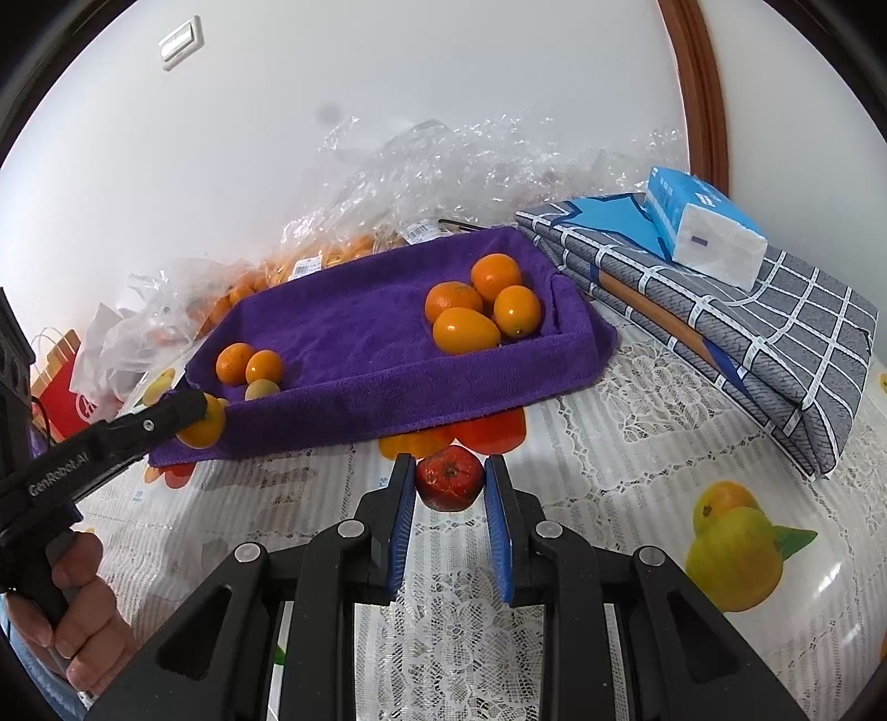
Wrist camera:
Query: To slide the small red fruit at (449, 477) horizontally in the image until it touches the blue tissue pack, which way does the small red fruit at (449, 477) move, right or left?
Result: right
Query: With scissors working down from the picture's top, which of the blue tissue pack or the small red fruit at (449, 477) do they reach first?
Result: the blue tissue pack
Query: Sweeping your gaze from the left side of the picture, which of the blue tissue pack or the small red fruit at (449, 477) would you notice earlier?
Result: the small red fruit
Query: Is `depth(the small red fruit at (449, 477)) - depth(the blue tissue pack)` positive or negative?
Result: negative
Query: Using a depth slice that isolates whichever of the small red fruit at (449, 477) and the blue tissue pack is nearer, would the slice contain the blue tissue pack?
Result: no
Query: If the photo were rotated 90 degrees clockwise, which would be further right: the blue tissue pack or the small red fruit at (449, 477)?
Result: the blue tissue pack
